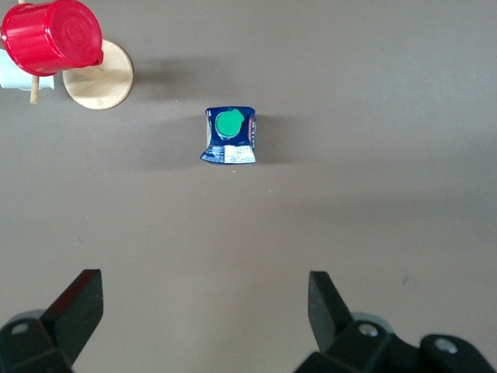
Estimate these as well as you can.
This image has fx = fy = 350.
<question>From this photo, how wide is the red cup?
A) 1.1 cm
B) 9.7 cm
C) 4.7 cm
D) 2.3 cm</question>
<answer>B</answer>
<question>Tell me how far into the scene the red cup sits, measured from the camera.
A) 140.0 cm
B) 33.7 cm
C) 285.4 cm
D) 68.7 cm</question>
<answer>B</answer>
